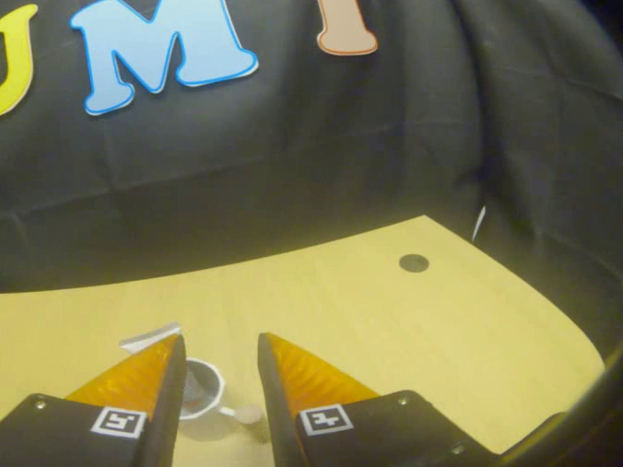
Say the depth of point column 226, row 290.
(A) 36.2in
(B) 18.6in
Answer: (B)
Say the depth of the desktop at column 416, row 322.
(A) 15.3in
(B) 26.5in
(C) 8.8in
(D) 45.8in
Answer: (A)
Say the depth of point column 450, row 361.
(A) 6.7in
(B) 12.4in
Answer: (B)
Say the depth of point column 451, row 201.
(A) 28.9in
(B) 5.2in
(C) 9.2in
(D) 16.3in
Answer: (A)
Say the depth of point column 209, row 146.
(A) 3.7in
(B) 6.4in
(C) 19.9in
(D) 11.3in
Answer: (C)
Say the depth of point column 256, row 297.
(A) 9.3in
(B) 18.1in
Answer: (B)
